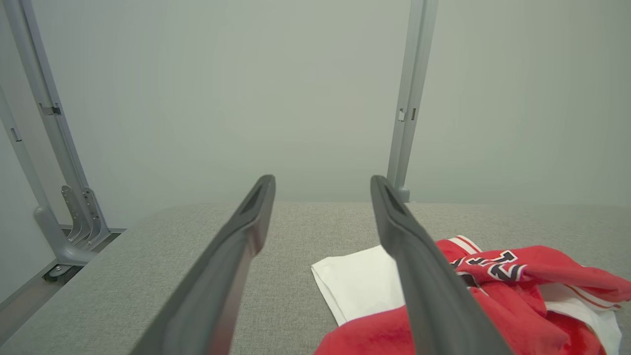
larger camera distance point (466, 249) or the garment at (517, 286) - point (466, 249)
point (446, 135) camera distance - 28.2 in
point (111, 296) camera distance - 10.4 in
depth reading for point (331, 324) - 9.2 in
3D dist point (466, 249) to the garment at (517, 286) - 3.9 in
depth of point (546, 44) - 24.2 in
